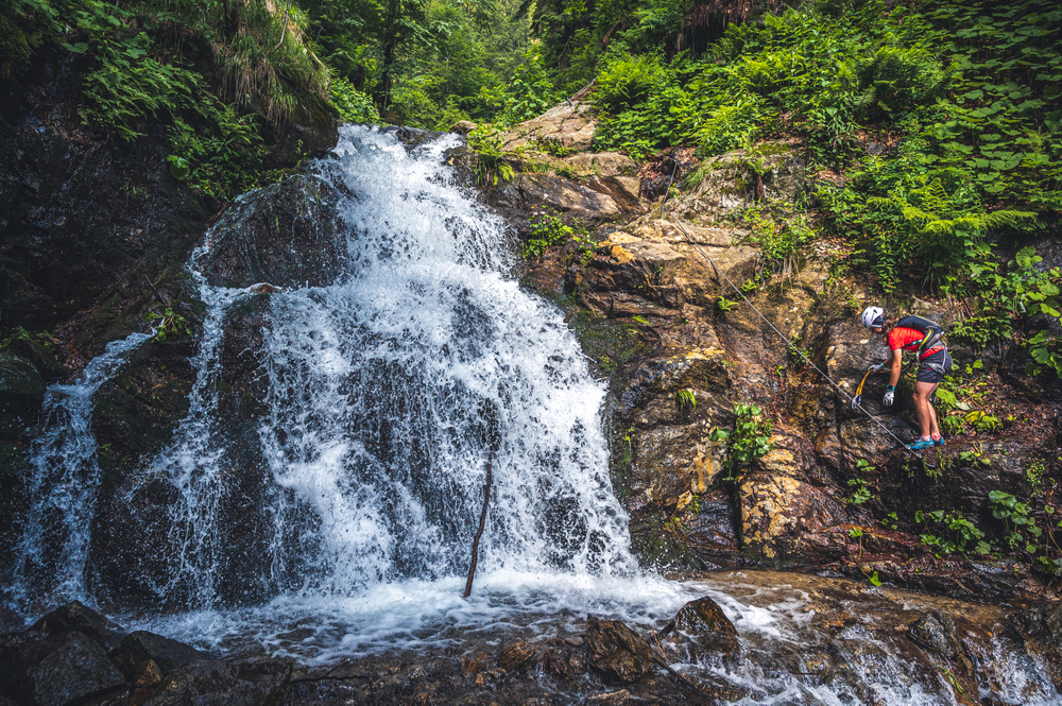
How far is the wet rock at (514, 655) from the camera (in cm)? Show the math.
Edge pixels: (499, 666), (530, 643)
Actual size ~ 33.9 cm
Size in pixels = sqrt((530 - 499)**2 + (666 - 643)**2) = 39 px
Focal length ~ 430 px
Distance from the camera = focal length * actual size / size in pixels = 430 * 33.9 / 39 = 373.8 cm
